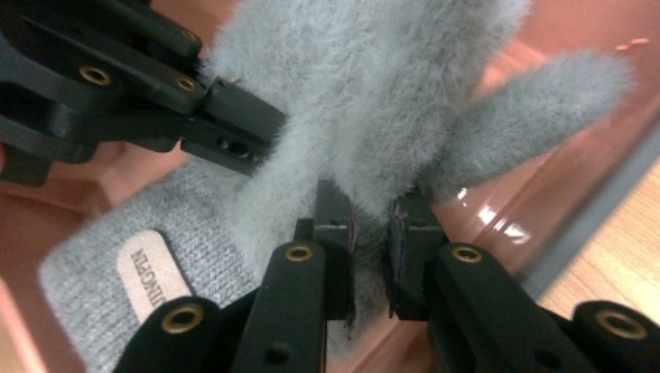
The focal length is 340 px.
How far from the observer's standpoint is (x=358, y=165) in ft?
0.296

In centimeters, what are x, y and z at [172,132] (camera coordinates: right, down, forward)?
(-4.2, -1.4, 8.9)

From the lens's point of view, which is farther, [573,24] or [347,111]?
[573,24]

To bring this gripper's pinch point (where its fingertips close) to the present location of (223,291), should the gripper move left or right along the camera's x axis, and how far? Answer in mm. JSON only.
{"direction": "left", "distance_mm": 44}

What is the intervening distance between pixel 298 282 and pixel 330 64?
6.3 centimetres

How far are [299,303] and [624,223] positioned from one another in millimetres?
167

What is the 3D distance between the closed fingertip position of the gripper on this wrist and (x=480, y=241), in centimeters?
7.7

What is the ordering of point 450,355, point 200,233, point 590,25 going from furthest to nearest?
point 590,25 → point 200,233 → point 450,355

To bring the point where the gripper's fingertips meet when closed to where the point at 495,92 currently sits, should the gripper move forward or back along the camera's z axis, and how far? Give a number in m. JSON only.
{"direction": "back", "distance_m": 0.024}

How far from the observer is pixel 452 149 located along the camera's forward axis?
9.1 cm

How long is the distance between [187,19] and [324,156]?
14.4 centimetres

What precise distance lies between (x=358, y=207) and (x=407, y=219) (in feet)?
0.051

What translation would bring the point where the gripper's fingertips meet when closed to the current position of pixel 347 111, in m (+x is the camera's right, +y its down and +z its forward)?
(-0.004, -0.027, -0.020)

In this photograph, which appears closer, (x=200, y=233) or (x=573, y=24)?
(x=200, y=233)

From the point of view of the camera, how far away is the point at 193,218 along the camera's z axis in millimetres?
131

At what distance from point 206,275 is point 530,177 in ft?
0.489

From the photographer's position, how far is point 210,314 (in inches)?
2.15

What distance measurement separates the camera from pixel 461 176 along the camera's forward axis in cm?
9.1

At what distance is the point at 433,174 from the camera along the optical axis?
9.3 cm

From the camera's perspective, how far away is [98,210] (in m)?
0.193

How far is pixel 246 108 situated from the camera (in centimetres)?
9.1

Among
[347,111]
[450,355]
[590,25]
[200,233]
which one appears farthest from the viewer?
[590,25]

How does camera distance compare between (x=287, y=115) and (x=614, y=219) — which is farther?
(x=614, y=219)

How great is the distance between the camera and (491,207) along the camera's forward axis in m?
0.160

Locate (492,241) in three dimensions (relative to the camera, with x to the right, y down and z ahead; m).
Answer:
(0.075, 0.025, 0.154)

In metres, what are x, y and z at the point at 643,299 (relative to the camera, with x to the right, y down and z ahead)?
(0.130, 0.047, 0.140)

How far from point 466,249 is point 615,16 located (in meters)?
0.136
